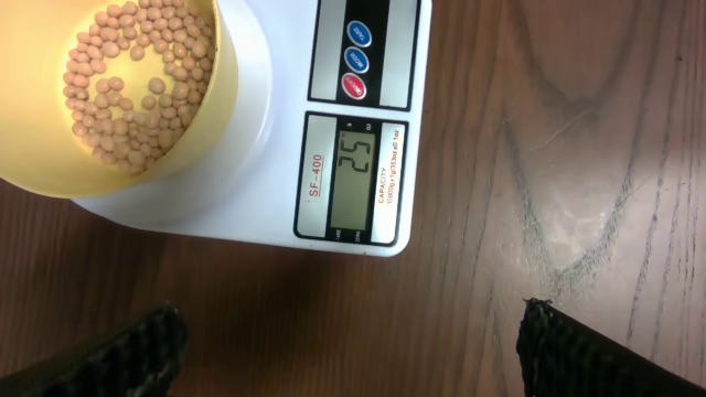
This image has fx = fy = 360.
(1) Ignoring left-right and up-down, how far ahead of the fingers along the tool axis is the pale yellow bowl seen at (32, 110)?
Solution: It's 0.097 m.
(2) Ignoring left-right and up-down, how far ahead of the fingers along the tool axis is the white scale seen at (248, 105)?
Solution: It's 0.117 m.
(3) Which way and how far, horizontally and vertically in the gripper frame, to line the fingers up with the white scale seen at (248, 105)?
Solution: To center the white scale seen at (248, 105) on the tool axis, the gripper moves 0.055 m left and 0.034 m up.
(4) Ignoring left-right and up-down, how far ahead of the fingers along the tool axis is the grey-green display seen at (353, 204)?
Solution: It's 0.102 m.
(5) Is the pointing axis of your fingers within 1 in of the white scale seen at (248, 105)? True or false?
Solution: false
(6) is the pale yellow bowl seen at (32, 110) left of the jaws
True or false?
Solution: true
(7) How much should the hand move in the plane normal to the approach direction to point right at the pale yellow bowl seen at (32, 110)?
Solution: It's 0.151 m left and 0.036 m up in the gripper's frame.
